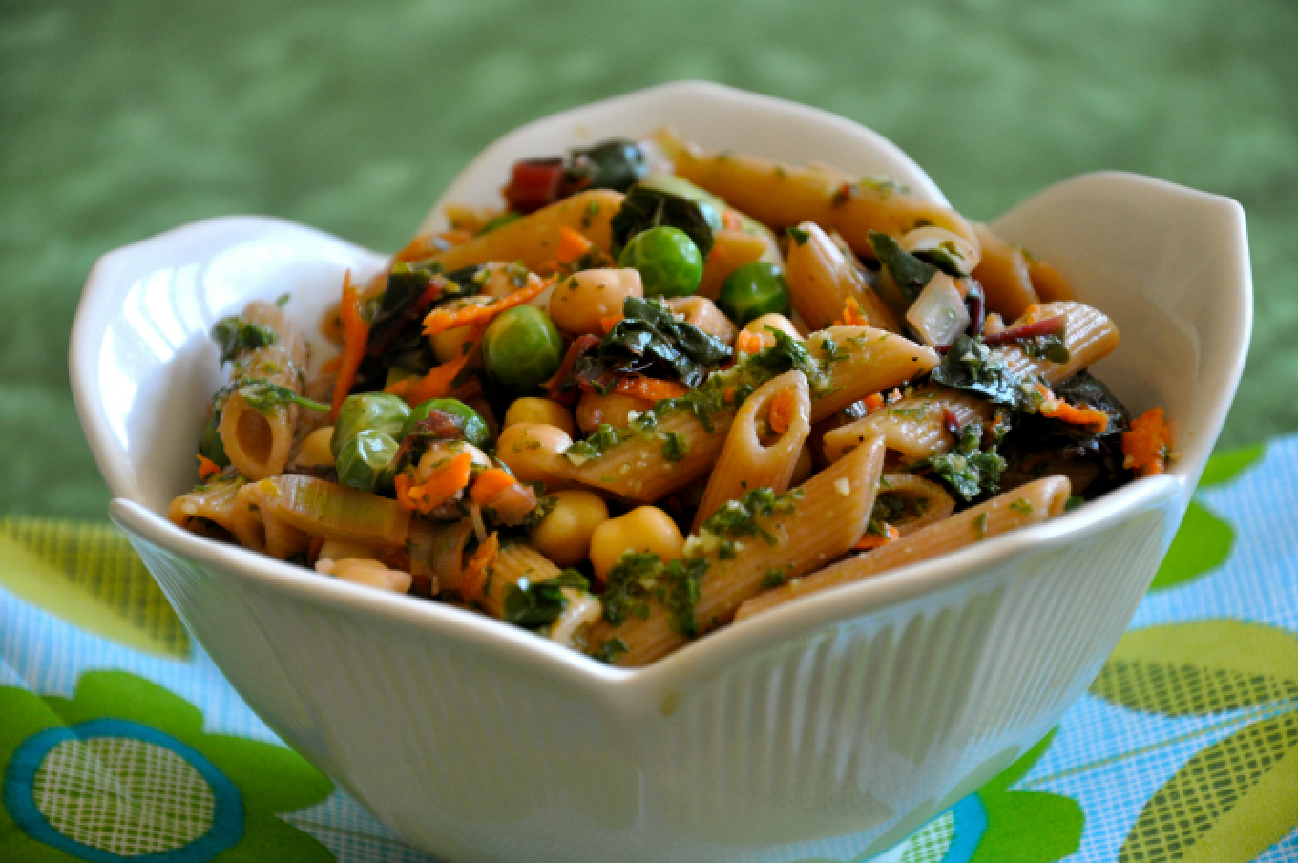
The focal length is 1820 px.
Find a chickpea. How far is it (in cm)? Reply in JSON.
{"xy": [592, 298], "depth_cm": 23.4}
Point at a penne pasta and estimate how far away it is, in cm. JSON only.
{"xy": [930, 539], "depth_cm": 19.9}
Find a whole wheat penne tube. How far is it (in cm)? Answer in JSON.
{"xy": [703, 445], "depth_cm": 21.8}
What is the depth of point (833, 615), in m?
0.175
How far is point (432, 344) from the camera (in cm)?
25.0
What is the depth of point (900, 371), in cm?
22.0
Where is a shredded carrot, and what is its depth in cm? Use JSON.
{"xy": [350, 342], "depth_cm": 25.3}
